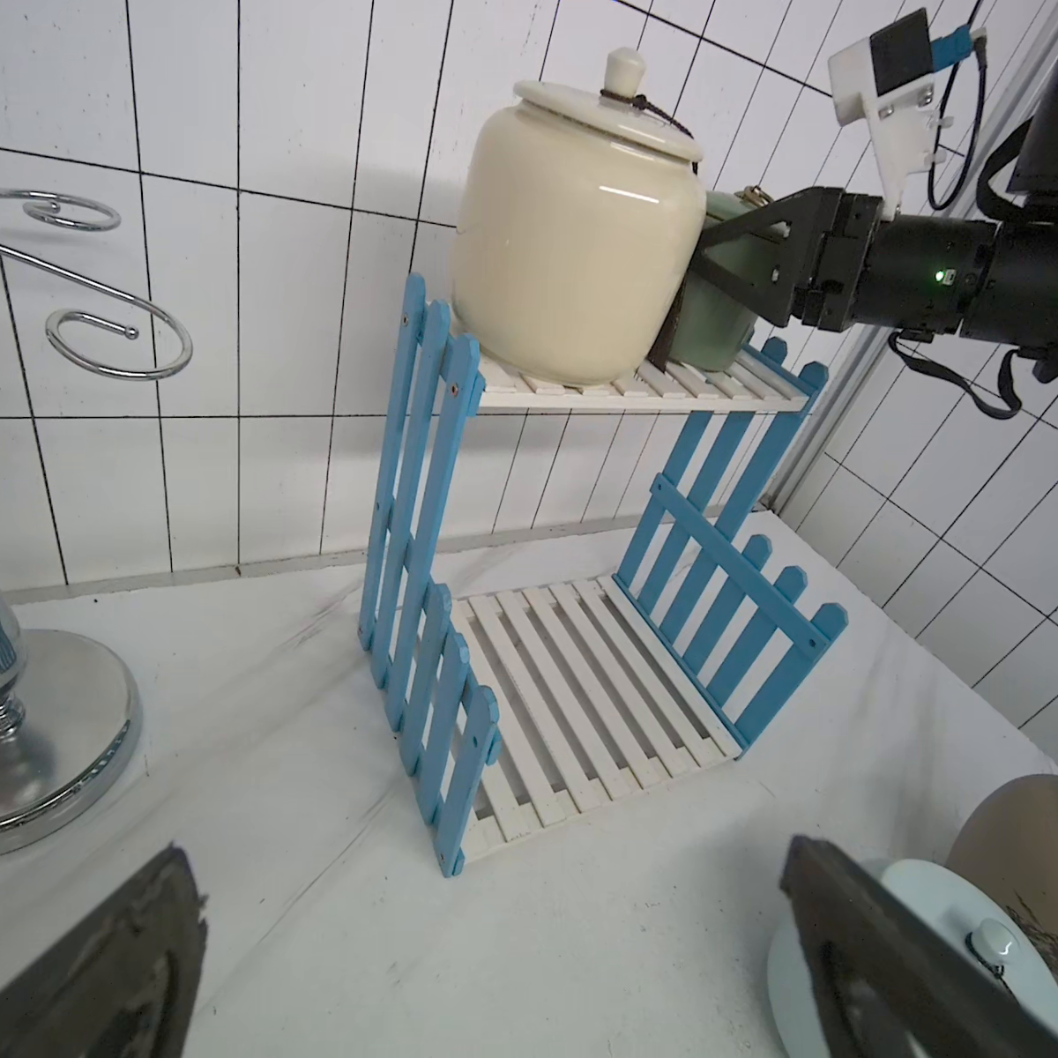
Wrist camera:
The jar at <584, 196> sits 26.4 centimeters from the camera.
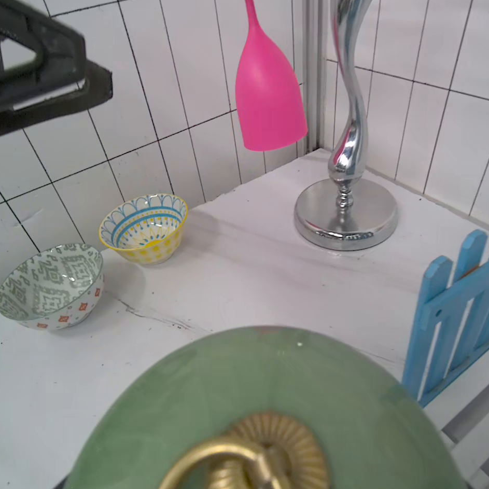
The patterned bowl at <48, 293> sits 45.4 centimeters from the camera.
